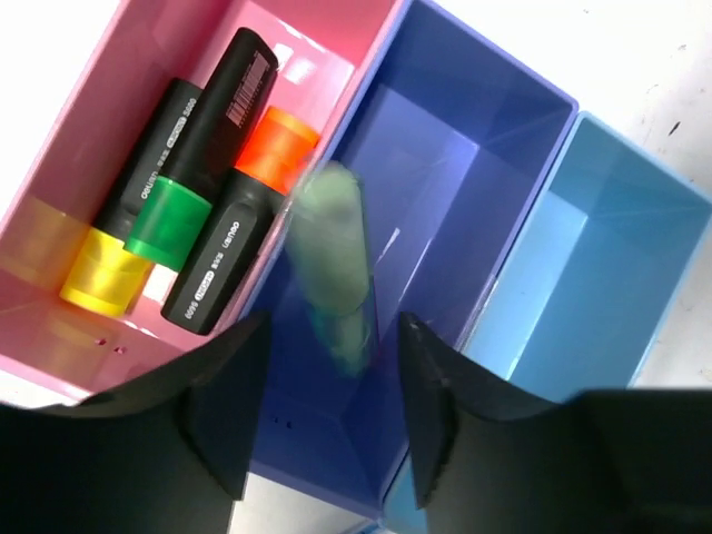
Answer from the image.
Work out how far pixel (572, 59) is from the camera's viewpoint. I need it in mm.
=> 236
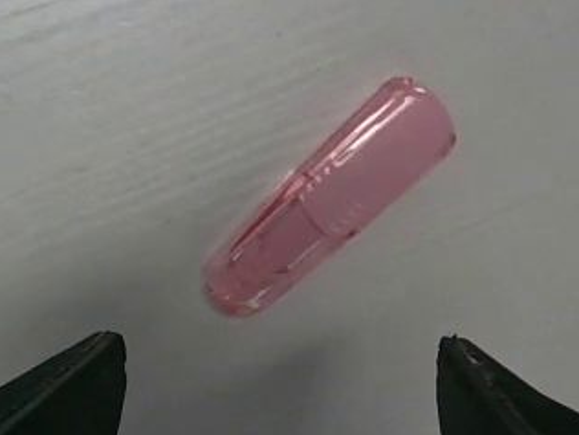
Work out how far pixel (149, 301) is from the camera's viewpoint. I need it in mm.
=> 211
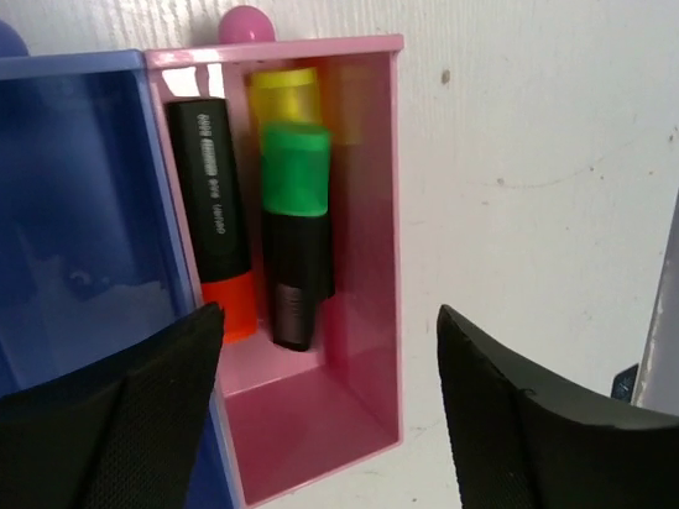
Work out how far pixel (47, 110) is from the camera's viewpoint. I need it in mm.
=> 172
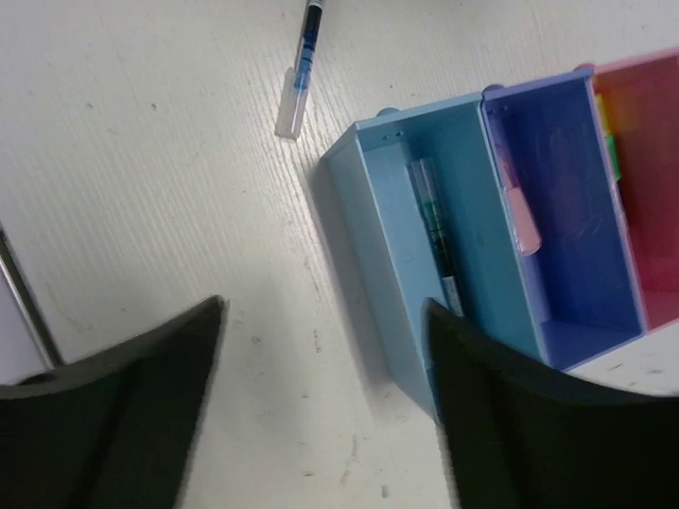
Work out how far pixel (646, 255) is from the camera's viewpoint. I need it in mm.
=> 313
